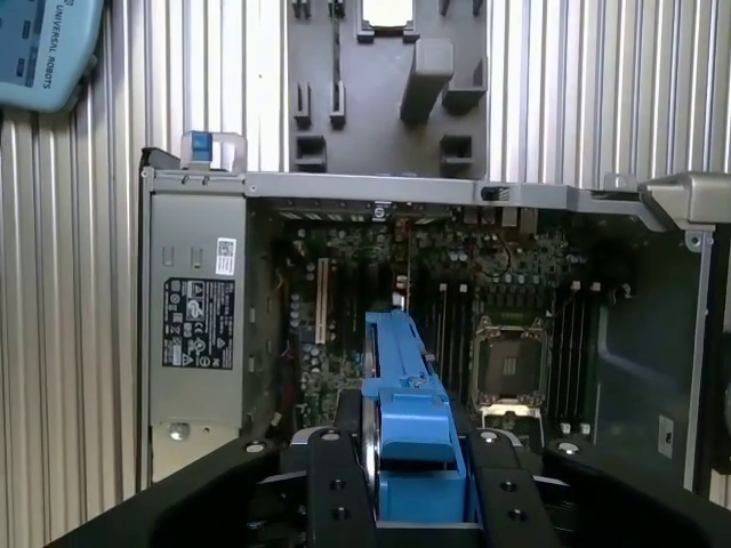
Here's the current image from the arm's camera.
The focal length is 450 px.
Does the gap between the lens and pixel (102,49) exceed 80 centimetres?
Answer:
No.
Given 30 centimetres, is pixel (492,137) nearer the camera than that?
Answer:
No.
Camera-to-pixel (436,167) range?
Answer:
The camera is separated from pixel (436,167) by 47.2 centimetres.
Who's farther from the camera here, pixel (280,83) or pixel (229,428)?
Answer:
Of the pair pixel (280,83) and pixel (229,428), the one farther out is pixel (280,83).
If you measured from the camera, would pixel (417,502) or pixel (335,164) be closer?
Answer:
Between pixel (417,502) and pixel (335,164), the lens is nearest to pixel (417,502).
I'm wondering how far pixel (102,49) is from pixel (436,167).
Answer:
Measured point to point, pixel (436,167) and pixel (102,49) are 37.1 centimetres apart.
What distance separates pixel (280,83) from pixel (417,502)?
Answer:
In the real scene, pixel (280,83) and pixel (417,502) are separated by 45.5 centimetres, point to point.
